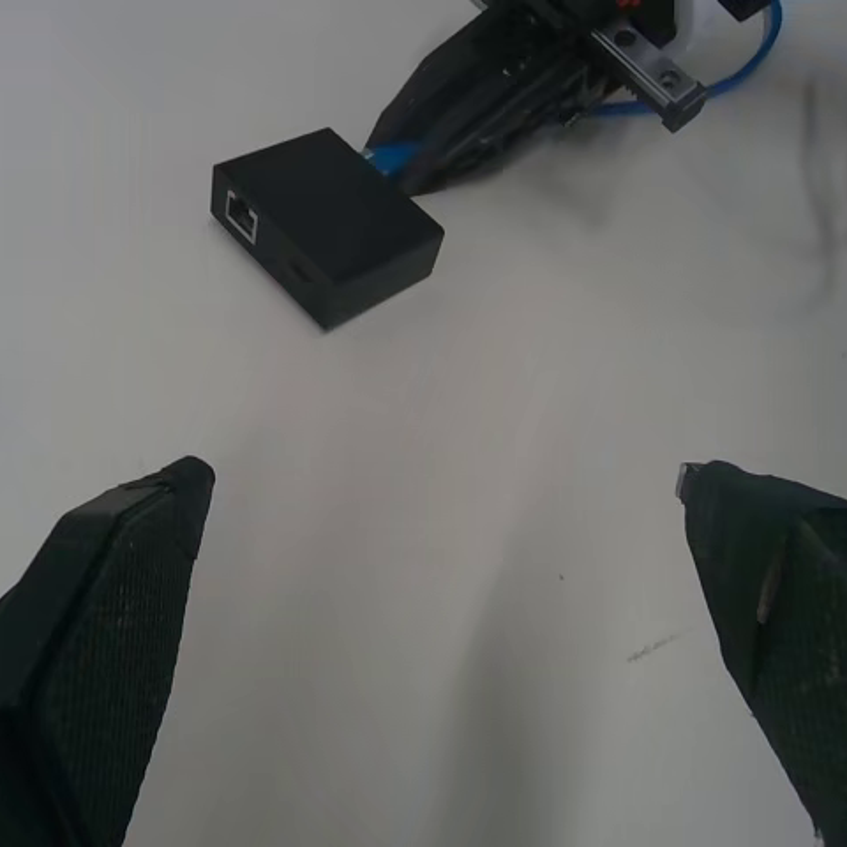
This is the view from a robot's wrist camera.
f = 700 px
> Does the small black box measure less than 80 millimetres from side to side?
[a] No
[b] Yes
[b] Yes
